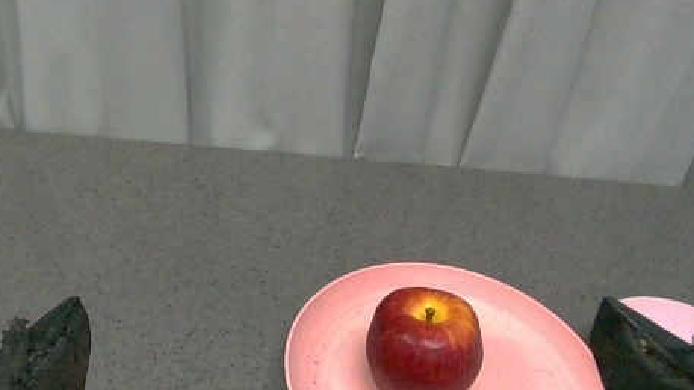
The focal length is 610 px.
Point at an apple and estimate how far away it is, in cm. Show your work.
Location: (425, 352)
Opposite edges: (366, 349), (483, 349)
Size in the image = 483 - 366 = 117 px
Real size: about 7.5 cm
Distance = focal length * real size / size in the image = 610 * 7.5 / 117 = 39.1 cm
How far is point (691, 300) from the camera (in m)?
0.547
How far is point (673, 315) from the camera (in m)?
0.473
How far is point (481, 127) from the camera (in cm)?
68.9
